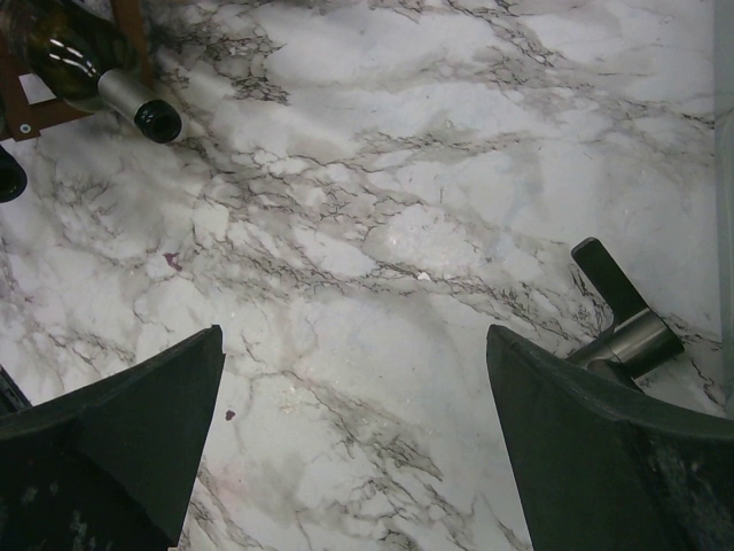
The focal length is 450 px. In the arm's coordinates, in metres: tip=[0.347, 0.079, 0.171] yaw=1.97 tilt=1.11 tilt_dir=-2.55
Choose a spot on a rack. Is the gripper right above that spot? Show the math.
Rack: at (26, 119)
Spot straight below the gripper: (453, 353)
Gap right in the picture ≈ -0.331 m
Gap up in the picture ≈ 0.200 m
Picture right, in the arm's axes = (cos(yaw), sin(yaw)) = (cos(1.97), sin(1.97)) = (-0.389, 0.921)
Picture up, in the arm's axes = (-sin(yaw), cos(yaw)) = (-0.921, -0.389)
Move = gap right × picture right + gap up × picture up = -0.331 × (-0.389, 0.921) + 0.200 × (-0.921, -0.389) = (-0.055, -0.383) m
Goal = tip + move = (0.347, 0.079) + (-0.055, -0.383) = (0.292, -0.304) m
Distance to move = √((-0.055)² + (-0.383)²) = 0.387 m
Lined up (within 0.02 m)? 0.387 ≥ 0.02, so no
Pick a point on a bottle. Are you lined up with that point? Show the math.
Bottle: at (77, 52)
Spot straight below the gripper: (453, 353)
Gap right in the picture ≈ -0.251 m
Gap up in the picture ≈ 0.228 m
Picture right, in the arm's axes = (cos(yaw), sin(yaw)) = (cos(1.97), sin(1.97)) = (-0.389, 0.921)
Picture up, in the arm's axes = (-sin(yaw), cos(yaw)) = (-0.921, -0.389)
Move = gap right × picture right + gap up × picture up = -0.251 × (-0.389, 0.921) + 0.228 × (-0.921, -0.389) = (-0.112, -0.320) m
Goal = tip + move = (0.347, 0.079) + (-0.112, -0.320) = (0.235, -0.241) m
Distance to move = √((-0.112)² + (-0.320)²) = 0.339 m
Lined up (within 0.02 m)? 0.339 ≥ 0.02, so no
